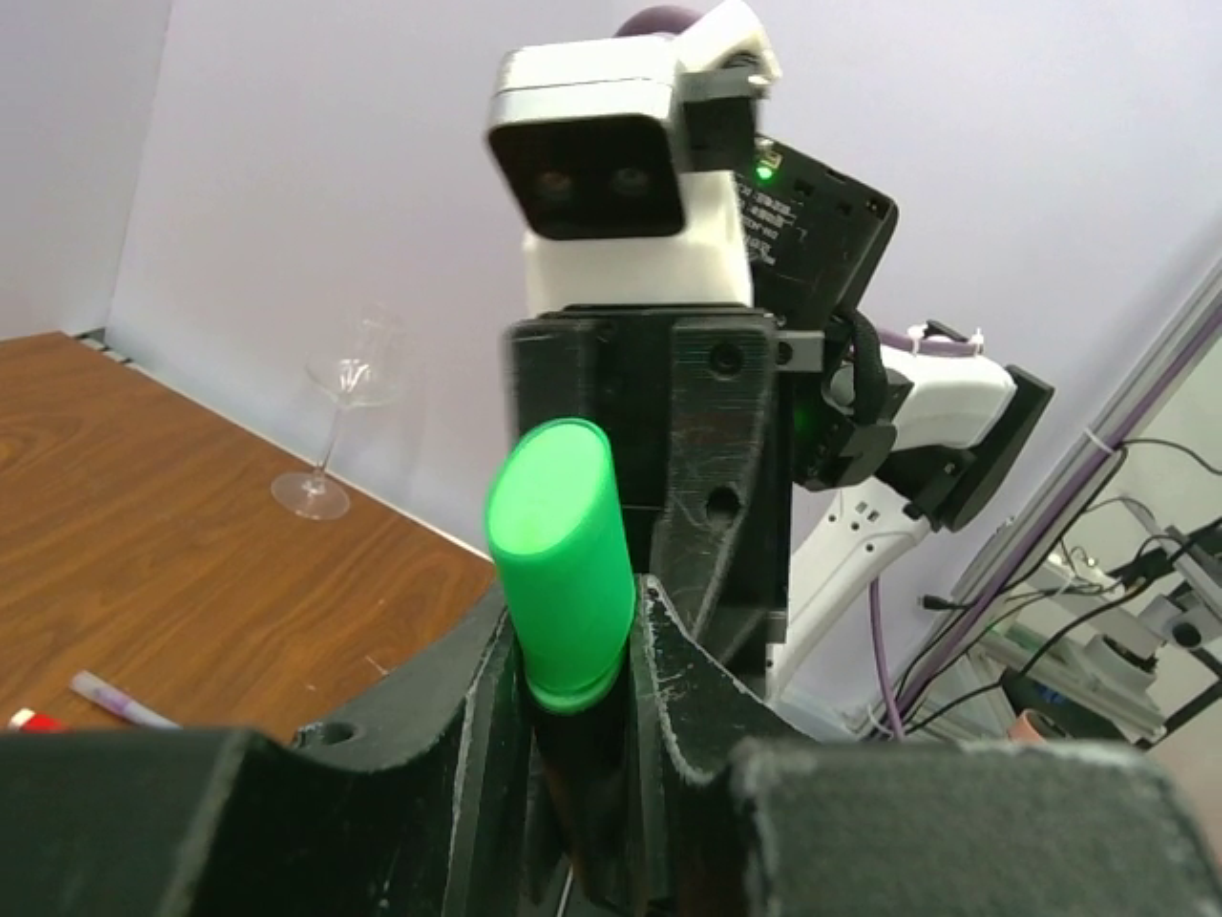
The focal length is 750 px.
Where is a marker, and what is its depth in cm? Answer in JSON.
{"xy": [86, 682], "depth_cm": 48.6}
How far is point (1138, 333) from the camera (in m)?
0.69
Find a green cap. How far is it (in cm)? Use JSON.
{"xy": [554, 524], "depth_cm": 9.6}
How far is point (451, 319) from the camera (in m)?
0.82
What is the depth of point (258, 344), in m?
0.88
